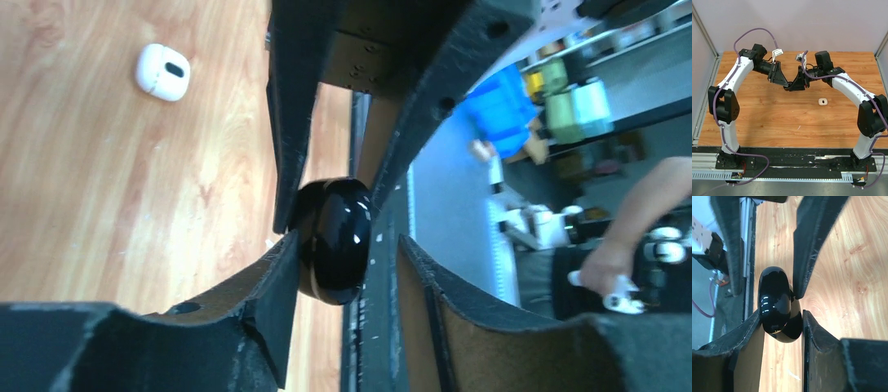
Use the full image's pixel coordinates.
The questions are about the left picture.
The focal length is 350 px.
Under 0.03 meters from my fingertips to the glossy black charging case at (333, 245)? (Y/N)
Y
